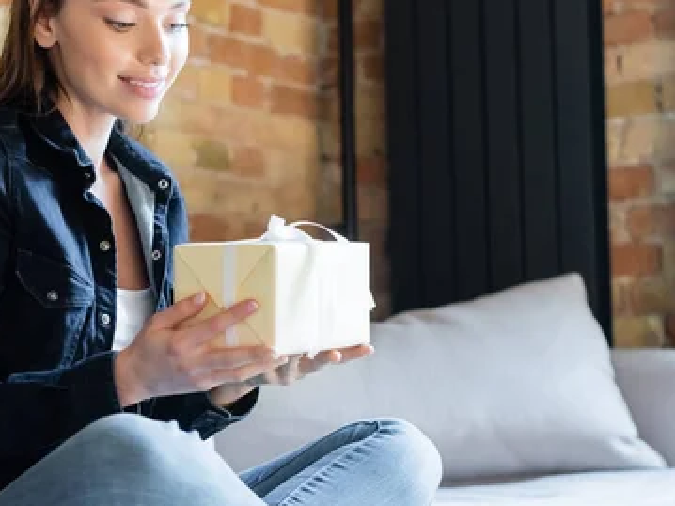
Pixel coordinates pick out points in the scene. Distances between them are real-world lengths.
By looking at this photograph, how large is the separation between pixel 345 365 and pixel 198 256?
1115 mm

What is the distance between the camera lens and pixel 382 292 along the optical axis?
11.2 ft

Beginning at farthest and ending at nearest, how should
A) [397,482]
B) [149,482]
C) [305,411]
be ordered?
[305,411]
[397,482]
[149,482]

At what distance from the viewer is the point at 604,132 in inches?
123

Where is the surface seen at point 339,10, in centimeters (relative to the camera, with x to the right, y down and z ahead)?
(0, -55, 331)

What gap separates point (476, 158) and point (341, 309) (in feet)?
5.99

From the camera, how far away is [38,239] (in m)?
1.51

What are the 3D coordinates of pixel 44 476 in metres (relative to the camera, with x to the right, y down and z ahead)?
(-0.27, 0.20, 1.32)

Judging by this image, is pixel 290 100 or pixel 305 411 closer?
pixel 305 411

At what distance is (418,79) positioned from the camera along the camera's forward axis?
10.9 ft

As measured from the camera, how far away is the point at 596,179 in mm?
3127

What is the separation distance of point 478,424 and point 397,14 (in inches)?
48.0

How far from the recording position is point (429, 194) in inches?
130

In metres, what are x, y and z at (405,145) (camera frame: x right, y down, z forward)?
(0.15, -0.24, 3.35)

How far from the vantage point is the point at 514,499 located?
7.21 ft

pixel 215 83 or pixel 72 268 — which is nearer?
pixel 72 268

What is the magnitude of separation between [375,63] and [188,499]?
225 cm

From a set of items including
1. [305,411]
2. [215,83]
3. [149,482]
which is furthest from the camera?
[215,83]

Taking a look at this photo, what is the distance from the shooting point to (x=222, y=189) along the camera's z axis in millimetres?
3092

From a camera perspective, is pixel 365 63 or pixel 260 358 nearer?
pixel 260 358

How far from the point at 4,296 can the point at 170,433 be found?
0.28 meters

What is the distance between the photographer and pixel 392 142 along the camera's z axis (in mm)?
3372

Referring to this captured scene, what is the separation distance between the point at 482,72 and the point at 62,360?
1917 mm
